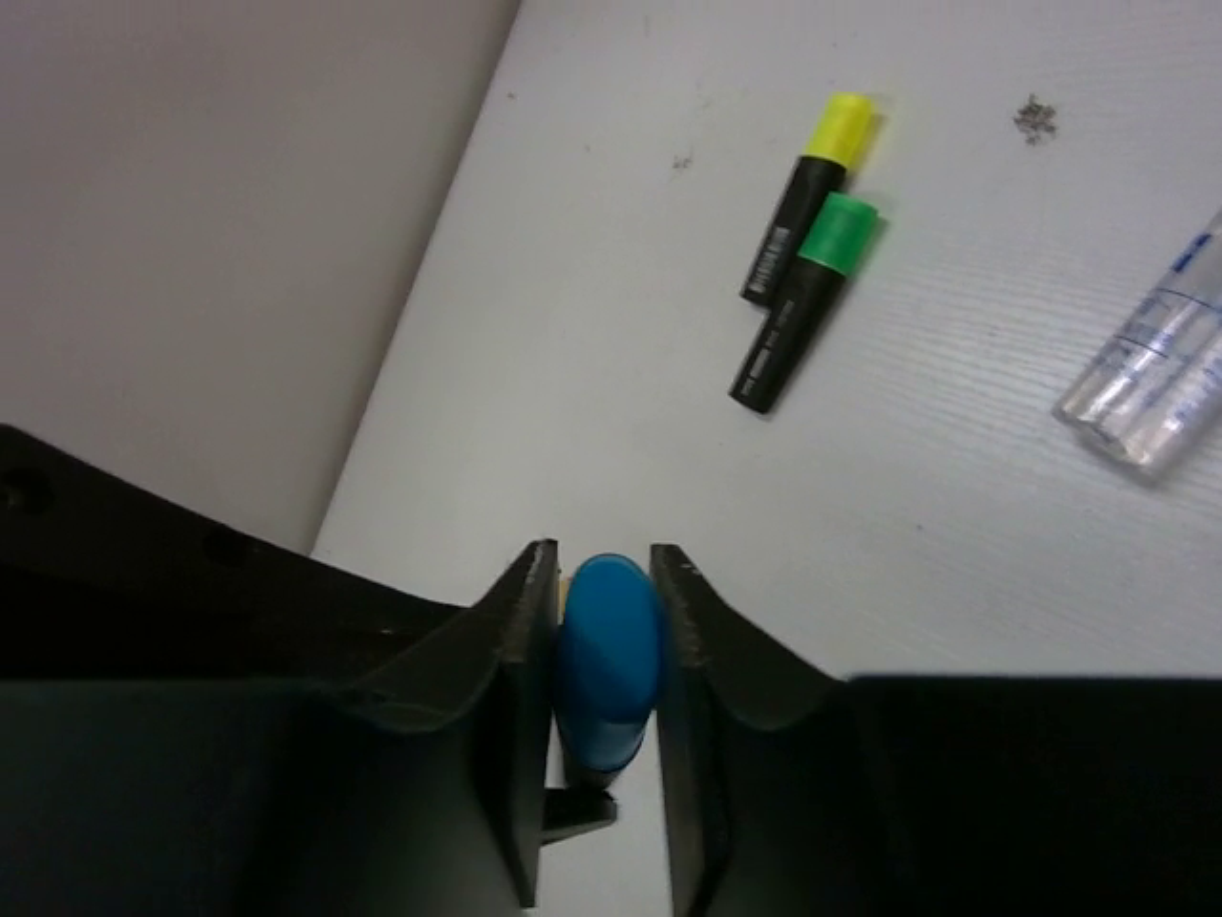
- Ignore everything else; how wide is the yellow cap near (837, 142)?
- 2.3 cm
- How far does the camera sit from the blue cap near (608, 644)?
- 11.4 cm
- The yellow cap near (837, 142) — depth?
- 35.1 cm
